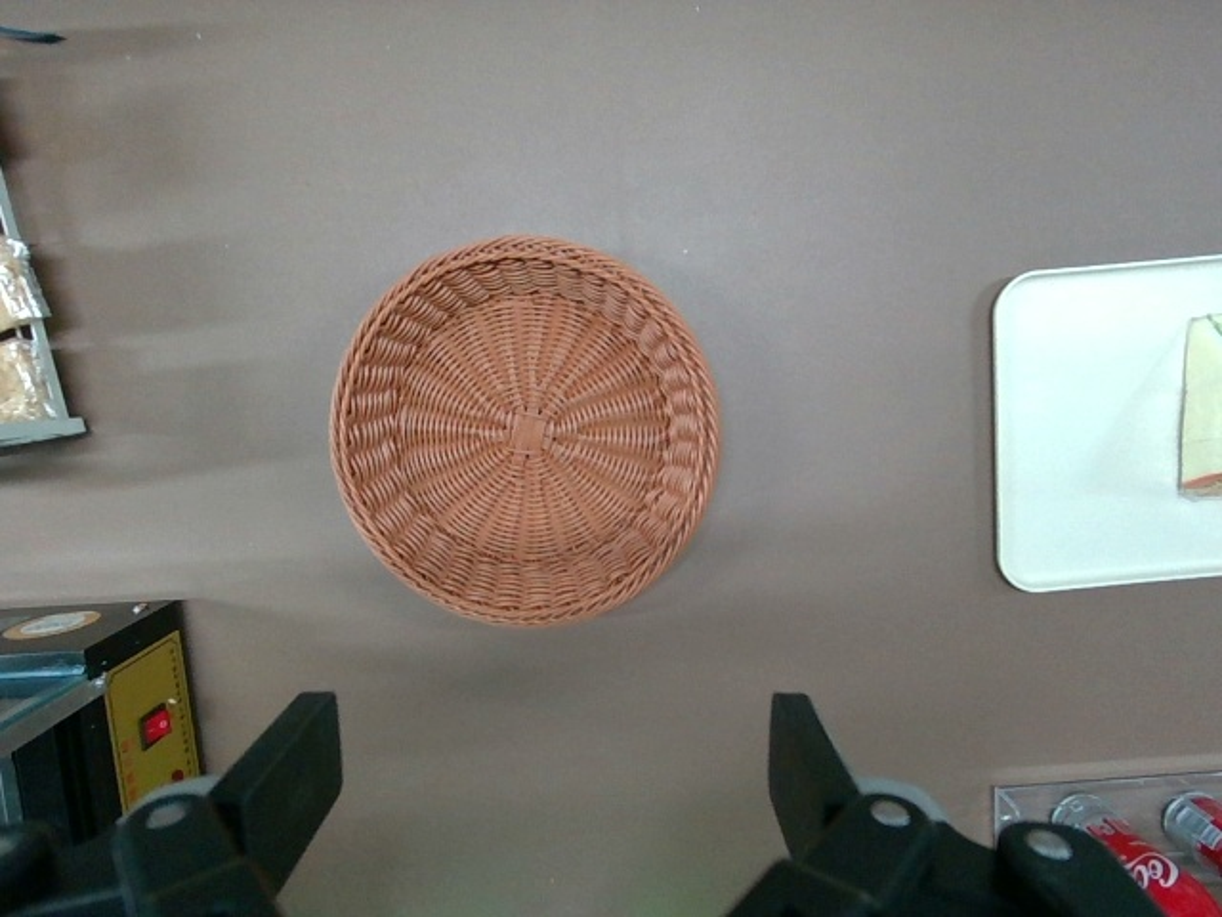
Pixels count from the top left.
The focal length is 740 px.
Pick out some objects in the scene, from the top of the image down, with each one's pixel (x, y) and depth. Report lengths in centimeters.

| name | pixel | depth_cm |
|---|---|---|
| white rectangular tray | [1089, 362] | 60.2 |
| plastic wrapped food package | [25, 394] | 57.2 |
| gray rack | [62, 425] | 58.3 |
| round wicker basket | [524, 430] | 60.1 |
| red soda can | [1175, 891] | 53.3 |

